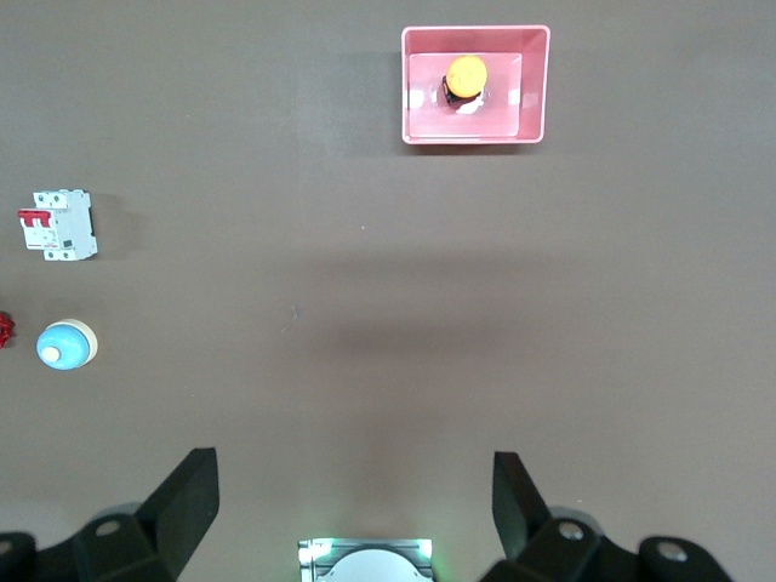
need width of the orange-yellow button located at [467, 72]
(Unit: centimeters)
3.8 centimeters.

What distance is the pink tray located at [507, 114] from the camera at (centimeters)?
53.2 centimeters.

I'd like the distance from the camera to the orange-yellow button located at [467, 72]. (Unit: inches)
17.7 inches.

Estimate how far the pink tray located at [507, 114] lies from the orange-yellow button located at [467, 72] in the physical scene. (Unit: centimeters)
10.2 centimeters.

